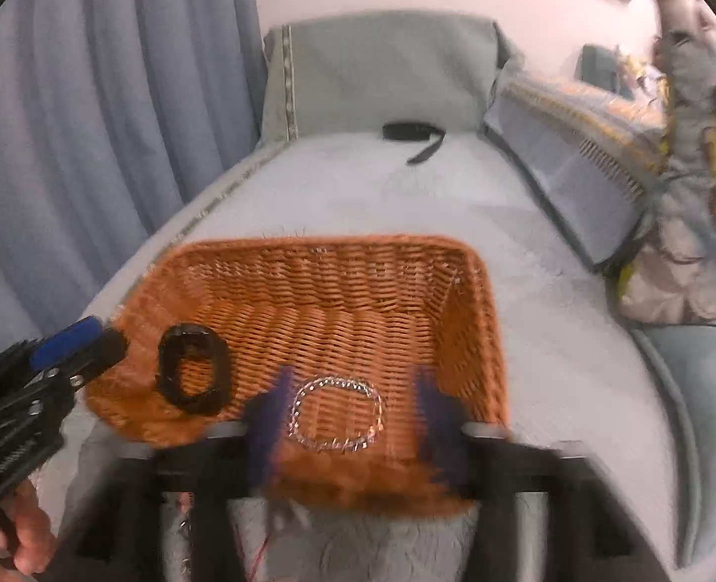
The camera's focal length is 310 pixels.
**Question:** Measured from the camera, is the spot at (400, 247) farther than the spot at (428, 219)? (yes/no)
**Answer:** no

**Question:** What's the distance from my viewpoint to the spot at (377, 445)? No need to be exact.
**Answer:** approximately 173 millimeters

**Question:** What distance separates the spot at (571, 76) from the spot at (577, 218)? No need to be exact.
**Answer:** approximately 998 millimeters

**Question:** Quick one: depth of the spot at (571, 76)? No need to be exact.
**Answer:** approximately 758 millimeters

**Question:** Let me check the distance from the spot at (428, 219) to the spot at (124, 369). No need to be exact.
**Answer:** approximately 387 millimeters

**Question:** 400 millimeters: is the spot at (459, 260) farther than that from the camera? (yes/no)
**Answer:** no

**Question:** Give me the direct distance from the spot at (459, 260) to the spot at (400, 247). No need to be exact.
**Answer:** approximately 48 millimeters

